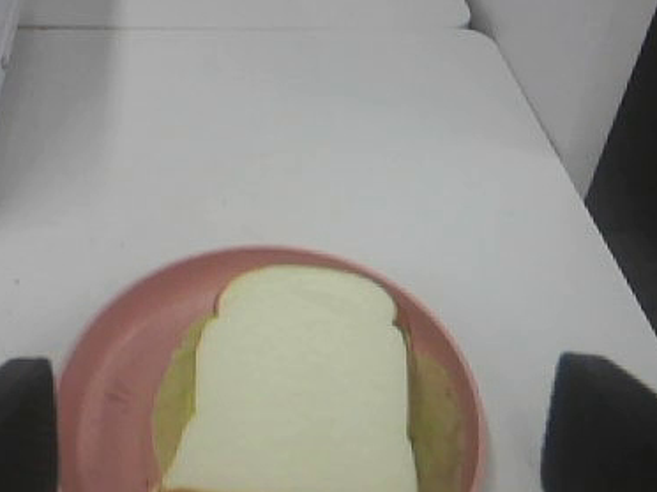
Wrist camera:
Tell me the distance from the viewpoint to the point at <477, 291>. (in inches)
The camera is separated from the point at <477, 291> by 21.1 in.
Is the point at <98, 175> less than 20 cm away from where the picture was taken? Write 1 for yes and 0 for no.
0
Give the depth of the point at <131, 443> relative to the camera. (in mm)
The distance from the camera to the point at <131, 443> is 438 mm.
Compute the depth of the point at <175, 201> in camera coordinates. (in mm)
The z-distance from the camera to the point at <175, 201> is 571 mm.
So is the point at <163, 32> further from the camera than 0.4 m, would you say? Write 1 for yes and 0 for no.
1
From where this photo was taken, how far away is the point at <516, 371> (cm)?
The point at <516, 371> has a depth from the camera of 49.6 cm.
